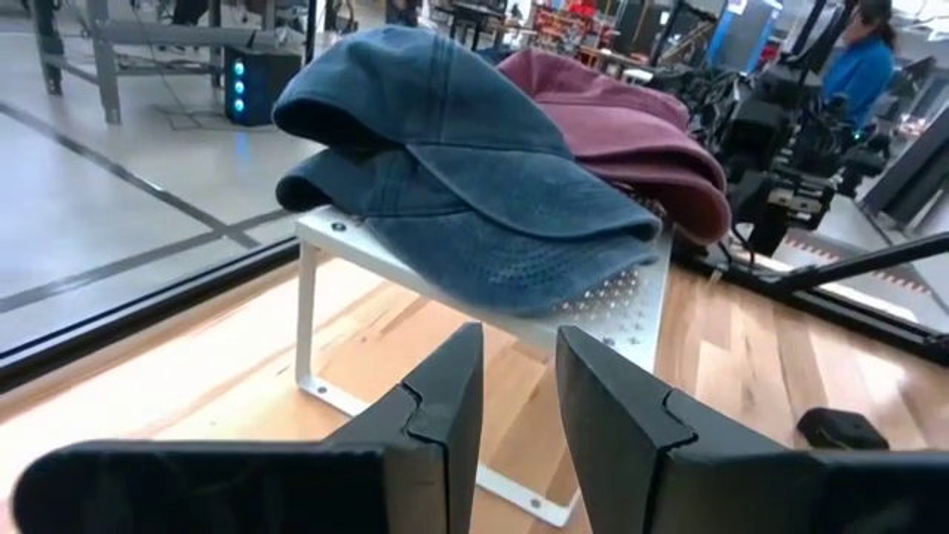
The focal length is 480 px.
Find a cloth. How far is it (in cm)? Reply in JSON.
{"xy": [447, 165], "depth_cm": 30.9}
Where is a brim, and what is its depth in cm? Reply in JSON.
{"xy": [512, 273], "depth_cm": 26.7}
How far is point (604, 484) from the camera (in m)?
0.077
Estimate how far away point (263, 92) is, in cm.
307.8
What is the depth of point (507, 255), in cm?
27.5
